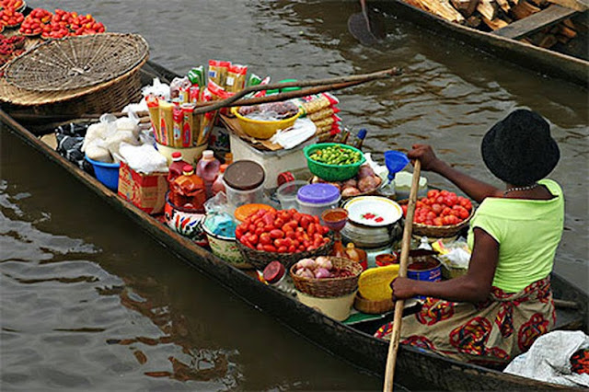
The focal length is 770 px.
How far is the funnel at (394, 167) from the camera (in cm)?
526.6
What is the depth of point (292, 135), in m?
5.36
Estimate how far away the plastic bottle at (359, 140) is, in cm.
563.3
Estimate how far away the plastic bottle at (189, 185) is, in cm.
524.2
